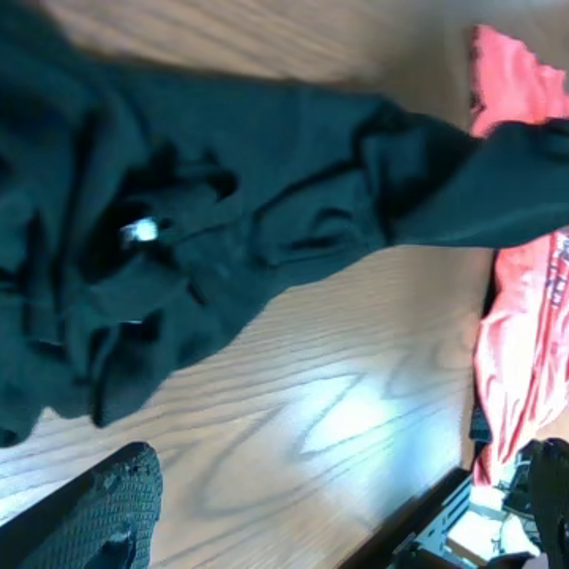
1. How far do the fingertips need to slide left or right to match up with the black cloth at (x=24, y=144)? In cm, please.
Should be 12.0 cm left.
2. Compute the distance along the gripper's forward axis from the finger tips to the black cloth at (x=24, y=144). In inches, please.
4.8 in or so.
